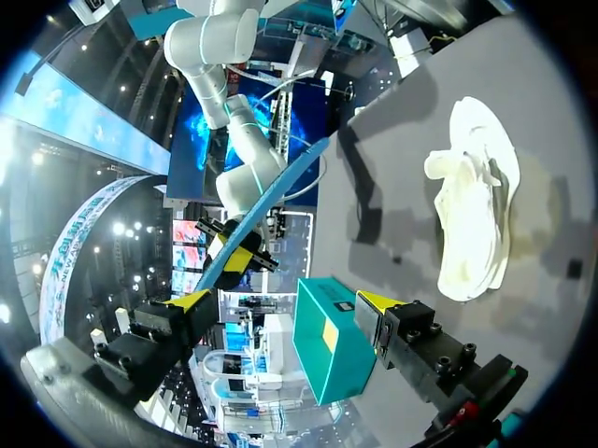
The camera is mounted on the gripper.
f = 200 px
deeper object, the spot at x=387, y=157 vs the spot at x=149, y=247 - the spot at x=149, y=247
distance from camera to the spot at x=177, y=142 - 2.1 m
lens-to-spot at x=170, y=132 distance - 4.6 m
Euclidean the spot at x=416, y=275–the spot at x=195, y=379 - 8.0 m
